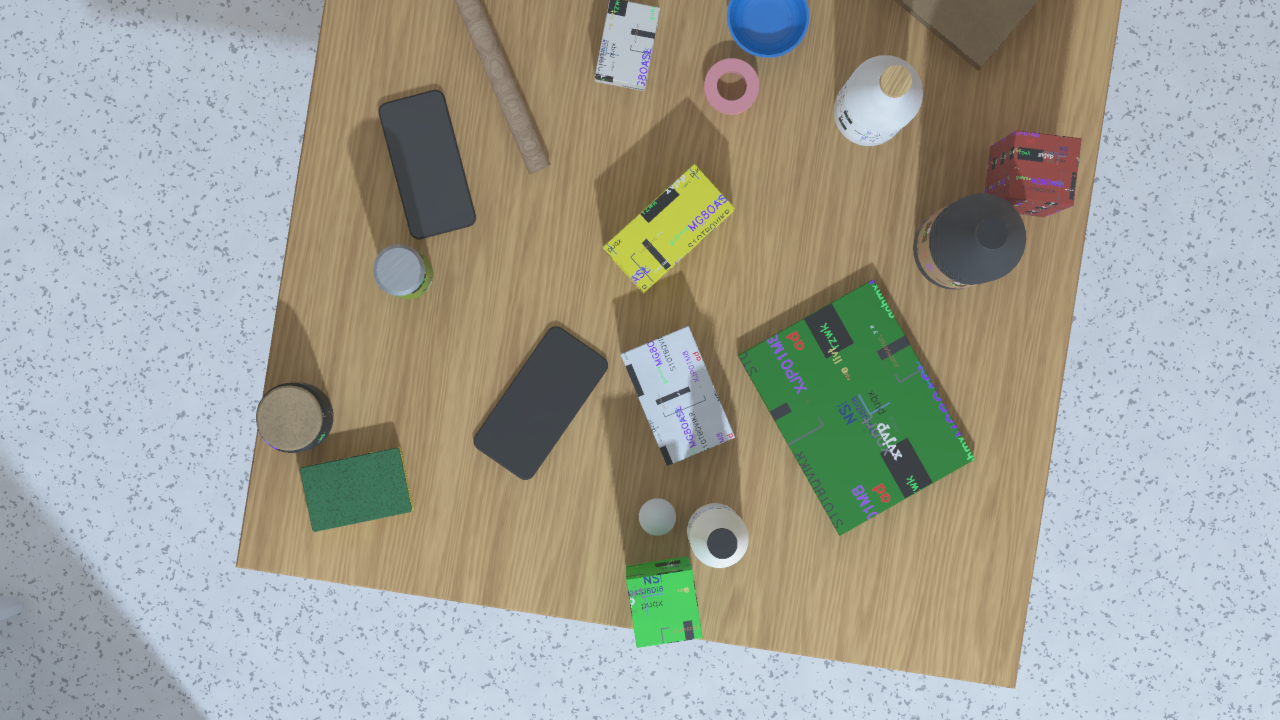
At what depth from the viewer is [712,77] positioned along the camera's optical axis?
115.91 inches

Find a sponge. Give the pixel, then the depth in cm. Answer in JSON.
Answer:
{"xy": [356, 489], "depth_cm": 292.7}

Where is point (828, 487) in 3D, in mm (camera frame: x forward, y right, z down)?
(2941, 201, 136)

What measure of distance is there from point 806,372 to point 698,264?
164 mm

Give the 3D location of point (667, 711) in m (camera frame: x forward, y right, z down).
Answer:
(3.908, 0.039, 0.497)

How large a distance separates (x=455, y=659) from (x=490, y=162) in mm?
1143

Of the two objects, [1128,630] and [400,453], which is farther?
[1128,630]

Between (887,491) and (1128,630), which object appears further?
(1128,630)

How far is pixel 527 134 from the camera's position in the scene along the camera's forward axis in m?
2.936

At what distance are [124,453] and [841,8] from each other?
4.687ft

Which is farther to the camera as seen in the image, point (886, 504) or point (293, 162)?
point (293, 162)

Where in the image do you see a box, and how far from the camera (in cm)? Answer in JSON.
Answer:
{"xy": [627, 44], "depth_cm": 291.2}

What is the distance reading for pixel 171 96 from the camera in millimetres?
3910

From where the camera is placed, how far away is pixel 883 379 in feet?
9.652

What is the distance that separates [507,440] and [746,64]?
47.6 centimetres

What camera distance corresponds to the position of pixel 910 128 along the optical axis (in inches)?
116.69

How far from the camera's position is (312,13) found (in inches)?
154.00

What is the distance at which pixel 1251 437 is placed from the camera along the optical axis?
391.4cm

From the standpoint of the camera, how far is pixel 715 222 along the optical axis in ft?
9.483
